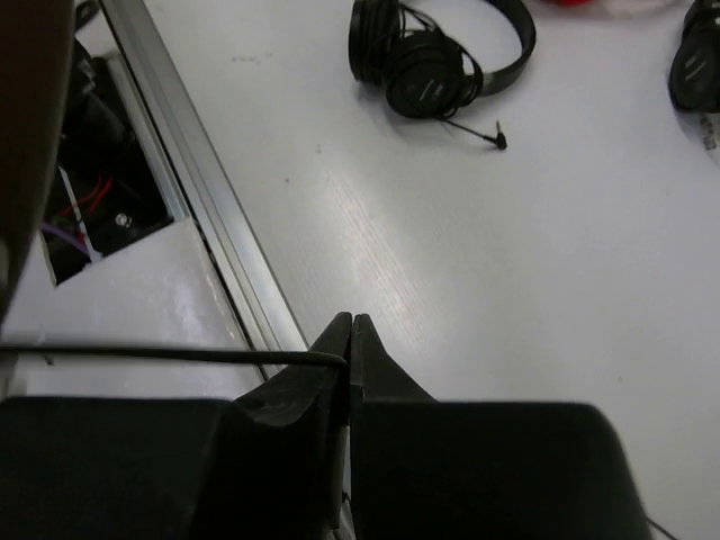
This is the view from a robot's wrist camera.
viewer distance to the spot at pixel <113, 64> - 430 mm
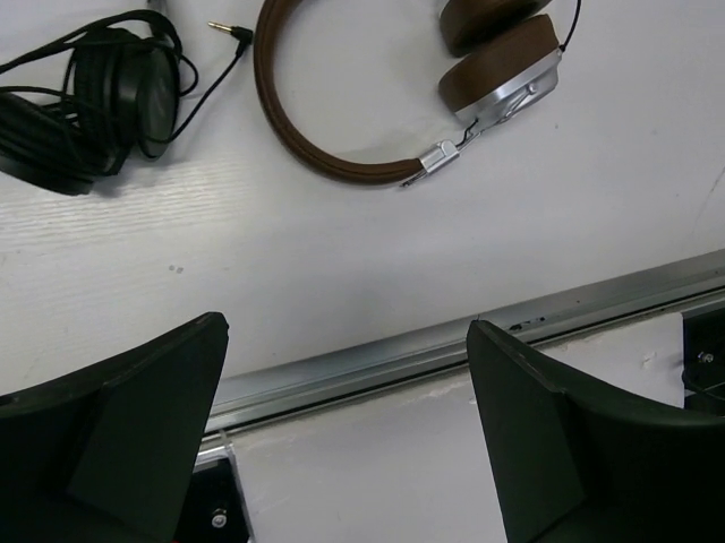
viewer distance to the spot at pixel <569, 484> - 75 mm
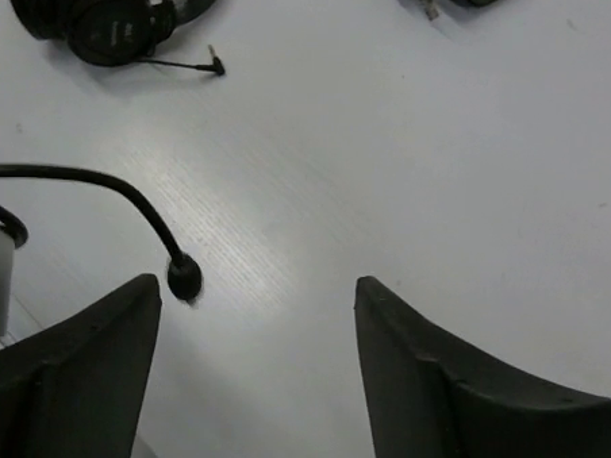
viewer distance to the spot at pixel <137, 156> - 389 mm
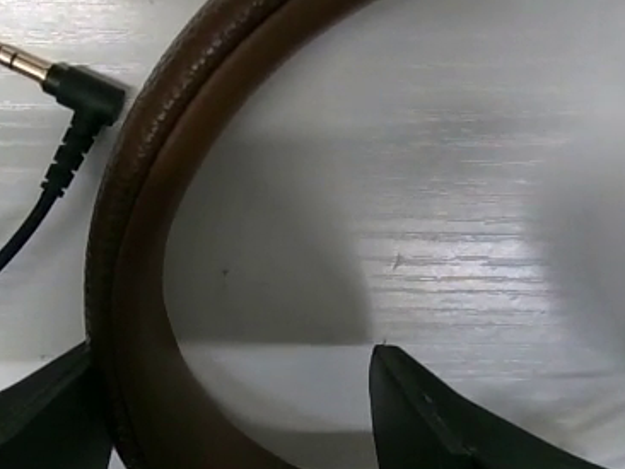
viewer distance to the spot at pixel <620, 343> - 168 mm
